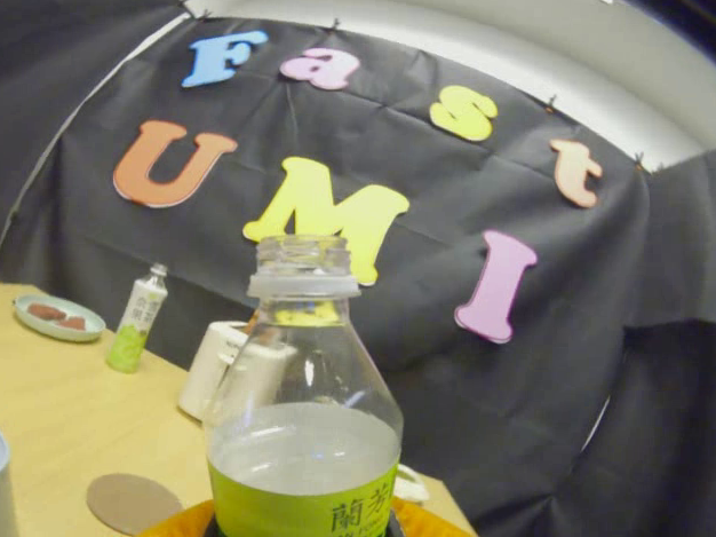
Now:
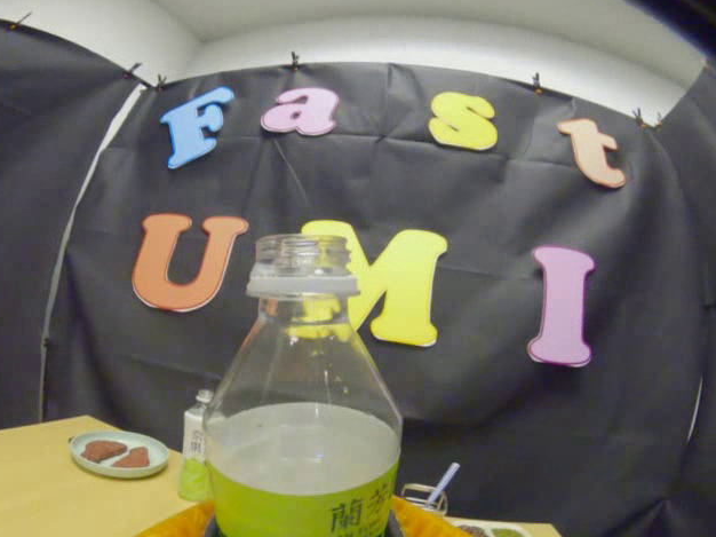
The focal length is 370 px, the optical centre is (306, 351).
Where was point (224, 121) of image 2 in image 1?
[248, 59]
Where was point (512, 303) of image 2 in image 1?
[452, 271]
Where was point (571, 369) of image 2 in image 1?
[490, 343]
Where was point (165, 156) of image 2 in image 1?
[182, 75]
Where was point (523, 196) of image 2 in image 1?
[493, 187]
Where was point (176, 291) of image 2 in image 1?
[153, 188]
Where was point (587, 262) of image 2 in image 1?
[530, 257]
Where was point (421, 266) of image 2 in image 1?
[380, 218]
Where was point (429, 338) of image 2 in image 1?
[369, 279]
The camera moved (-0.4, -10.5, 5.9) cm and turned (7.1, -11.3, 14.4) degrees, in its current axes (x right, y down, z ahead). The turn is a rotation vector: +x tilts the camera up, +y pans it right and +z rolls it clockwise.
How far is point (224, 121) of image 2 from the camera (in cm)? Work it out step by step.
In image 1: (248, 59)
Lens distortion: too large to triangulate
Depth ~ 92.0 cm
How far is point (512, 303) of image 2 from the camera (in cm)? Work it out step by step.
In image 1: (452, 271)
Lens distortion: too large to triangulate
Depth ~ 68.5 cm
